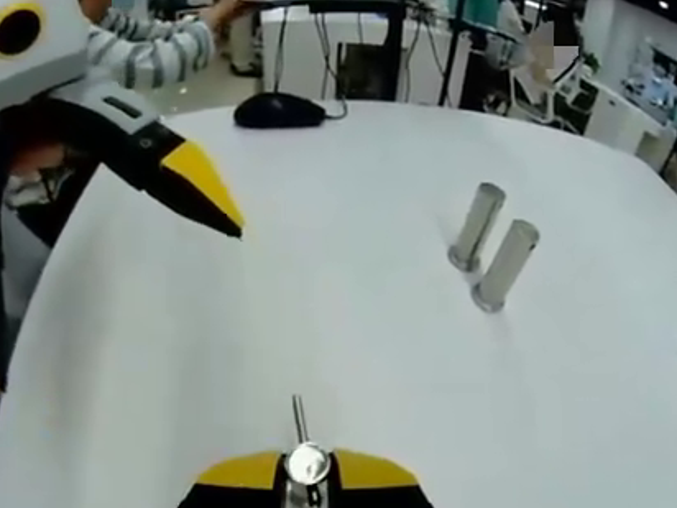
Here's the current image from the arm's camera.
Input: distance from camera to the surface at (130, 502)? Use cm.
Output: 11.1 cm.
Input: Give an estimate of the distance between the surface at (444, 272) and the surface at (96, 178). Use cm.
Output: 35.6 cm.
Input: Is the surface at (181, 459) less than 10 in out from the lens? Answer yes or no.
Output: Yes.
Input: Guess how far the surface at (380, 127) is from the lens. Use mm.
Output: 423 mm.
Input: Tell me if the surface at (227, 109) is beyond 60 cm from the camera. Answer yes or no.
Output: No.
